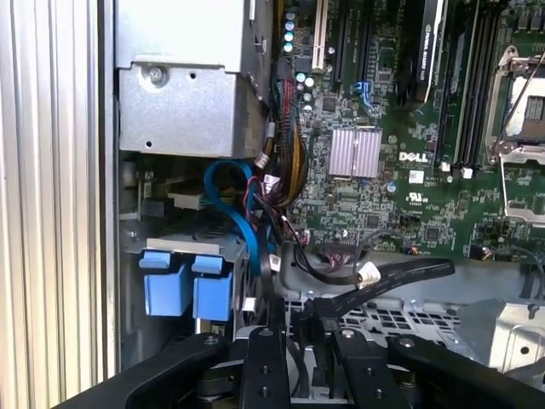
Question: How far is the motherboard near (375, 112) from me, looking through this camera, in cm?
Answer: 31

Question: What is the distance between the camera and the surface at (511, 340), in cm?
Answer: 25

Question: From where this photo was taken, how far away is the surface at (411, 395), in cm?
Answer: 10

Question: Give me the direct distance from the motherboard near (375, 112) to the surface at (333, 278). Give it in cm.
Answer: 16

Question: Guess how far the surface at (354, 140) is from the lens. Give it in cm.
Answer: 30

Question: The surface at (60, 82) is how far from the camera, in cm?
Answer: 35

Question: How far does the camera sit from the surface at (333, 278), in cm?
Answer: 31

